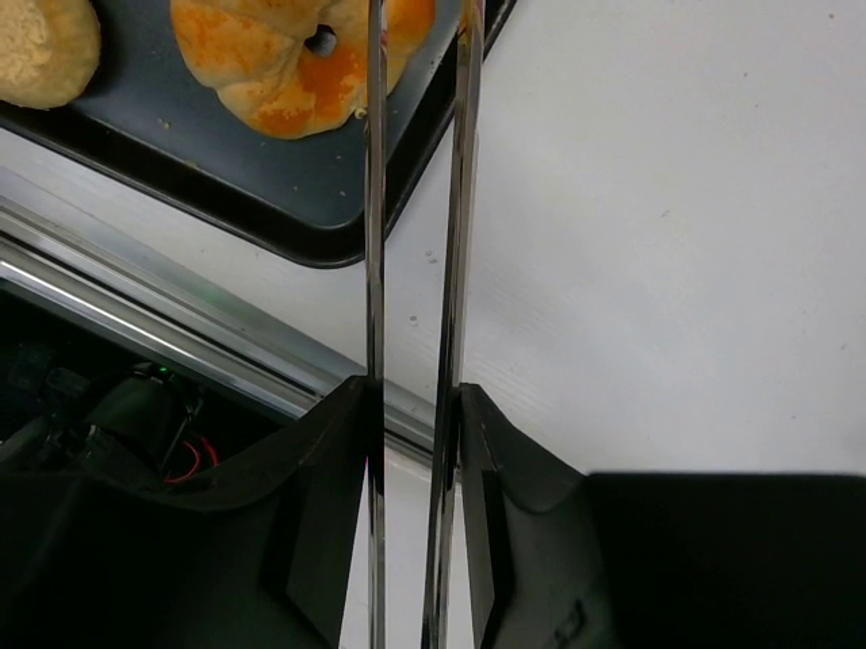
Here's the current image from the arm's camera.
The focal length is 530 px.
If the bread at x=245, y=50 got shoved away from the thin metal strip at x=470, y=39, would it move to the right from the camera's view?
(a) no
(b) yes
a

Nudging the black tray at x=157, y=131 so it sits further from the image's vertical centre line means moving it which way, left or right?
(a) left
(b) right
a

In this photo, which edge of the bread at x=245, y=50 faces toward the thin metal strip at x=470, y=39: left or right?
(a) right
(b) left
a

